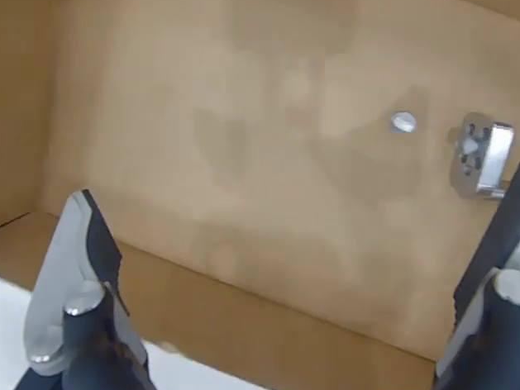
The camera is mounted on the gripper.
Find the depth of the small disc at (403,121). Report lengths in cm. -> 21 centimetres.
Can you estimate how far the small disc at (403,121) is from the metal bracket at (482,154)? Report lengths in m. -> 0.04 metres.
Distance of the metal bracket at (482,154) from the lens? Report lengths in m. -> 0.20 metres.
